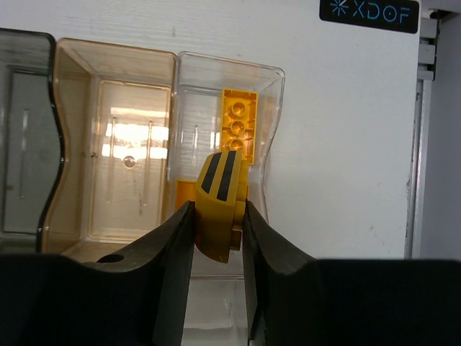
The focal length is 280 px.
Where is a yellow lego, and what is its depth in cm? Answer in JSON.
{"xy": [239, 102], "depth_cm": 24.5}
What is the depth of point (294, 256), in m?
0.08
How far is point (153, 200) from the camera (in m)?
0.26
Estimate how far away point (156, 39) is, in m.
0.26
